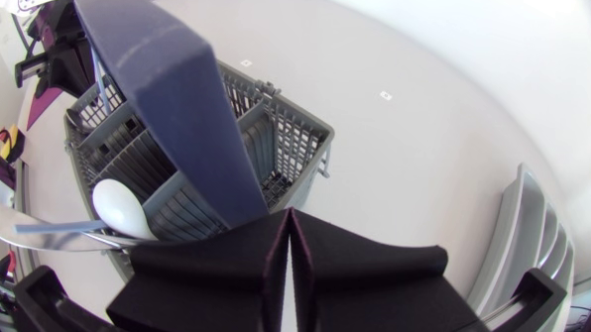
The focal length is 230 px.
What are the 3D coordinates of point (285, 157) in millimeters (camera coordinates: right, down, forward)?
(-10, -8, 214)

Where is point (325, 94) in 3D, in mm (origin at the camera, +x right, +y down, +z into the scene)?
(45, -104, 317)

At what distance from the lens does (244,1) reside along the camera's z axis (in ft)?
1.62

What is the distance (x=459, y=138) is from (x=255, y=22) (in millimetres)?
472

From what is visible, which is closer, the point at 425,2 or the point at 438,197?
the point at 438,197

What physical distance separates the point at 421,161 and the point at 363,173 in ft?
0.31

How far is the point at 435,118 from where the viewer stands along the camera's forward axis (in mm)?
314

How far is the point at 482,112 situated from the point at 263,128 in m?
0.45

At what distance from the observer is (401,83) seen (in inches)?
13.67

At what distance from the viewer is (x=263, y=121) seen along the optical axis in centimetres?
17.9

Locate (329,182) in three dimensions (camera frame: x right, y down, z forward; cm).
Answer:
(3.8, 1.9, 25.0)

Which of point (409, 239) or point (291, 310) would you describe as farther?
point (409, 239)

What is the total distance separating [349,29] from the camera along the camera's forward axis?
43.2cm

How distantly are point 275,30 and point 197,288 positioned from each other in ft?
1.58

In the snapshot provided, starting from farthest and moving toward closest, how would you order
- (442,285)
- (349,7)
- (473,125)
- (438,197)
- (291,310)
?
1. (349,7)
2. (473,125)
3. (438,197)
4. (291,310)
5. (442,285)

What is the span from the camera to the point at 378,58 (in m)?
0.38

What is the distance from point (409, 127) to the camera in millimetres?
299

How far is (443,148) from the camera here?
285 mm

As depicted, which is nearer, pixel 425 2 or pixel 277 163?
pixel 277 163

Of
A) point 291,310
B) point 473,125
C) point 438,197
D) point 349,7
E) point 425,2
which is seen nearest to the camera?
point 291,310

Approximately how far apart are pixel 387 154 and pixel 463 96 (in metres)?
0.27

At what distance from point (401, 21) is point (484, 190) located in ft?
1.45

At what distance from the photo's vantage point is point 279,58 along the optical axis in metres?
0.35
